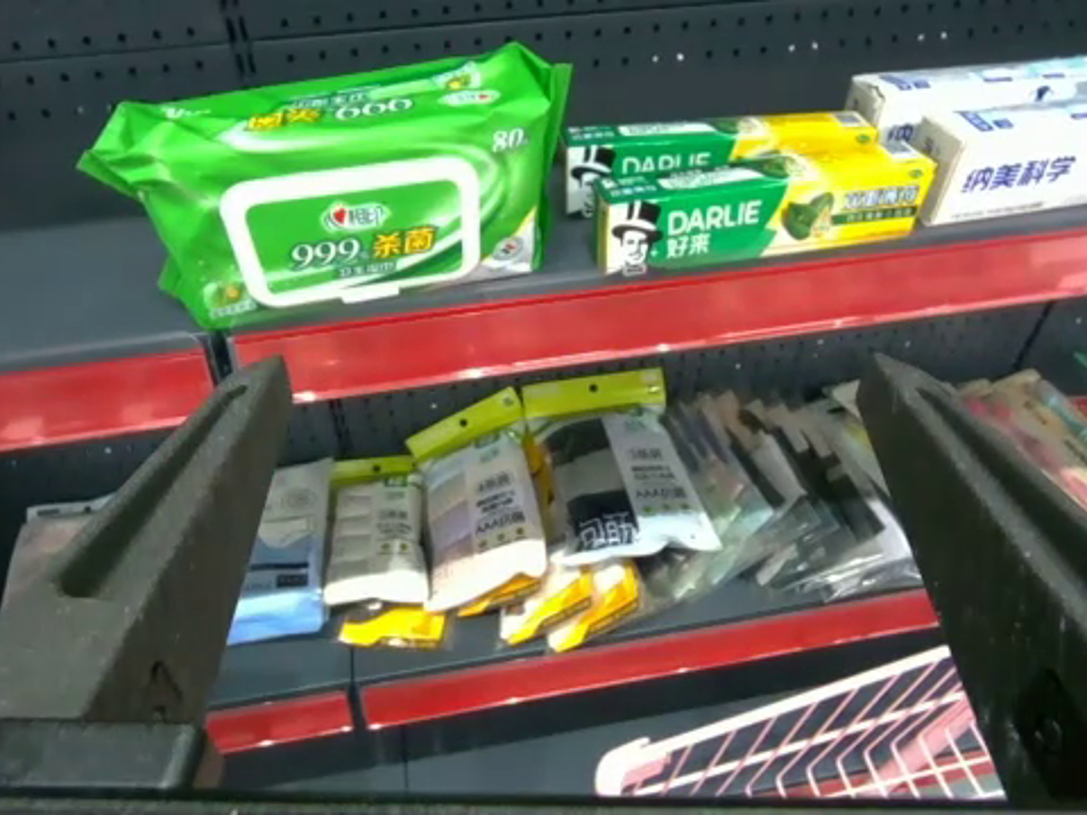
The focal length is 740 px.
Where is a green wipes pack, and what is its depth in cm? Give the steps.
Position in the image: (347, 189)
Opposite edges: (152, 218), (552, 157)
Size in pixels = sqrt((552 - 152)**2 + (218 - 157)**2) = 405 px
Real size ~ 18.9 cm
Distance from the camera = focal length * real size / size in pixels = 740 * 18.9 / 405 = 34.5 cm
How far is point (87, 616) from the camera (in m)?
0.078
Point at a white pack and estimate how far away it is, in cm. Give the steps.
Position in the image: (377, 558)
Opposite edges: (373, 460), (377, 601)
Size in pixels = sqrt((377 - 373)**2 + (601 - 460)**2) = 141 px
Real size ~ 16.7 cm
Distance from the camera = focal length * real size / size in pixels = 740 * 16.7 / 141 = 87.6 cm
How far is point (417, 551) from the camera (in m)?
0.822
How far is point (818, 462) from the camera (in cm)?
108.1
